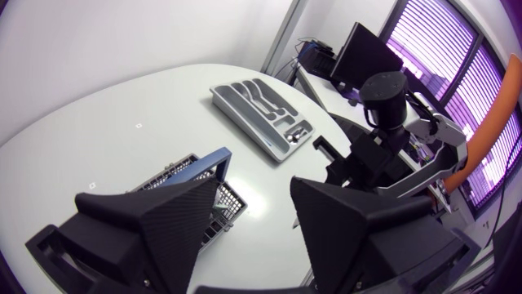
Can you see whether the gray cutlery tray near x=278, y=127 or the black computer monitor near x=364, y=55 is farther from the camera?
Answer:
the black computer monitor
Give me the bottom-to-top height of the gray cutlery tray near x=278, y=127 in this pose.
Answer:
2.2 inches
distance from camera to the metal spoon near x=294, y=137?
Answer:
26.3 inches
